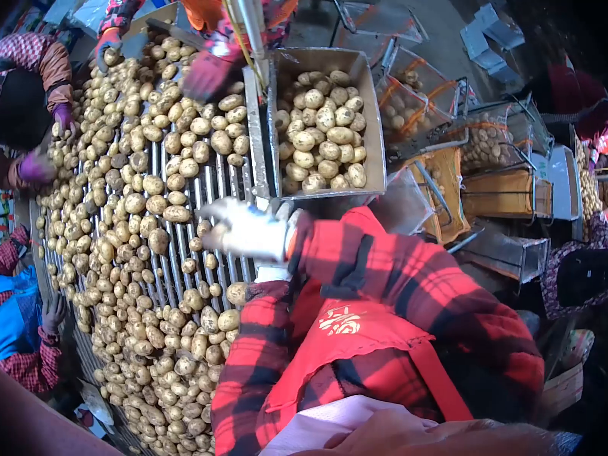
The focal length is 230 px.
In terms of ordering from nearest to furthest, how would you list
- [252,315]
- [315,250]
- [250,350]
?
[315,250]
[250,350]
[252,315]

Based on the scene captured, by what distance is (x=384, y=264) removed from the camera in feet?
1.006

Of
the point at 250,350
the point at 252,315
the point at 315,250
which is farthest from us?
the point at 252,315

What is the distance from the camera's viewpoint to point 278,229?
0.323 m

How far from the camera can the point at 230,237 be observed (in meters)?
0.329

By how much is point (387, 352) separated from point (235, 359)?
9.97 inches

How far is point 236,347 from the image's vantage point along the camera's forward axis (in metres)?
0.348

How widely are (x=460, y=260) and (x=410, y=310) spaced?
48.61 inches

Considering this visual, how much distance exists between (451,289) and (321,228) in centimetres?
19.0

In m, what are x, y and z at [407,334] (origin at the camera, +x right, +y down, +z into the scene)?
(0.118, 0.117, 0.223)

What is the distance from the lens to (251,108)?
0.457 m

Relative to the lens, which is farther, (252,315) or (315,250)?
(252,315)

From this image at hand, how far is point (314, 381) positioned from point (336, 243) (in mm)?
178

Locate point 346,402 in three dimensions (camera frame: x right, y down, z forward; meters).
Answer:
(0.035, 0.135, 0.142)

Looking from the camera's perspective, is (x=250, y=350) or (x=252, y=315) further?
(x=252, y=315)

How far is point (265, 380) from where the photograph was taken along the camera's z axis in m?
0.324

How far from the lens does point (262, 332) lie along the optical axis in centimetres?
36.8

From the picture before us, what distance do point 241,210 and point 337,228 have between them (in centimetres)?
14.4

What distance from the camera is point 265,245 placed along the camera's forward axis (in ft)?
1.054

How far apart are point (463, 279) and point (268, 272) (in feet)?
1.067

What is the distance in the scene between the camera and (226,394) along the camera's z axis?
0.283 meters

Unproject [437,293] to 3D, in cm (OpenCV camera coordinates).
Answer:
(15.5, 7.3, 22.9)
